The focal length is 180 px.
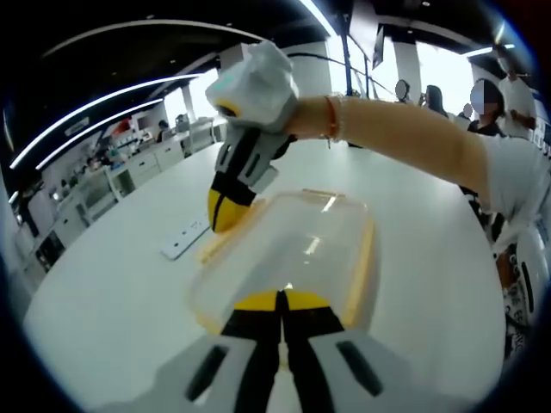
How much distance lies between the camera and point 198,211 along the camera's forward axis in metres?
0.404

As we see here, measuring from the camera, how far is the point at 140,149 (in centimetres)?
293.7

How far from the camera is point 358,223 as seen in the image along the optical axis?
0.295 metres

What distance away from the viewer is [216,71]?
4.184 meters

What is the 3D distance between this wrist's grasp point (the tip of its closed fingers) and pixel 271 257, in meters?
0.141

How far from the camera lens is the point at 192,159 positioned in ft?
2.767

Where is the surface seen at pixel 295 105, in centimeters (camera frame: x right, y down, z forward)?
(1.8, -11.2, 17.6)

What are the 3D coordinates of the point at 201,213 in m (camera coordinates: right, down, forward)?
(-0.178, 0.015, 0.393)

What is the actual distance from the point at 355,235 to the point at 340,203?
0.312 feet

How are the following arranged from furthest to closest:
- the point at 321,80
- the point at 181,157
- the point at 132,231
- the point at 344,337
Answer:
1. the point at 321,80
2. the point at 181,157
3. the point at 132,231
4. the point at 344,337

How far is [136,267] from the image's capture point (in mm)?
264

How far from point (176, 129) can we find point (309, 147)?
4283 millimetres

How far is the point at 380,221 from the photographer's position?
29.1 cm

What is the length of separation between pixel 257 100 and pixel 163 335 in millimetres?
296

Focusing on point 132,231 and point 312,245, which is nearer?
point 312,245

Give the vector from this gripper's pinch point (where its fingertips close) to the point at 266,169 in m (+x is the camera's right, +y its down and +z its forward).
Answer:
(-0.010, -0.091, 0.063)

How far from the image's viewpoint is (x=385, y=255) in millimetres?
229

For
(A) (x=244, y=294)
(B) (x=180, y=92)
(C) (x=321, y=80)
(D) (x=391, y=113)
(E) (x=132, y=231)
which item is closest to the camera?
(D) (x=391, y=113)

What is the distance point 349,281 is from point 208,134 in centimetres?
305.1

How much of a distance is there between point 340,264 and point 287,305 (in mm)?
166

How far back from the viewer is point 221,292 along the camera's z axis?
219mm

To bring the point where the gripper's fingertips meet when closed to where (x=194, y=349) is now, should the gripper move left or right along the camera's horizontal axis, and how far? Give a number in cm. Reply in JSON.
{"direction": "left", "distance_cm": 2.8}

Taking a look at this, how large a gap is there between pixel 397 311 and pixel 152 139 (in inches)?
186.02

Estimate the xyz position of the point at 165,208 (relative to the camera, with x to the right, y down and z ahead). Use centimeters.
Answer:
(-32.2, 0.4, 44.5)

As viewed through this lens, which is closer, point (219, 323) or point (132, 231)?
point (219, 323)

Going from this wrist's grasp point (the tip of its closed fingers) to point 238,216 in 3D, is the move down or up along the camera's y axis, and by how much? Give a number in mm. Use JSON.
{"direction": "up", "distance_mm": 40}

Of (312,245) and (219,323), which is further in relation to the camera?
(312,245)
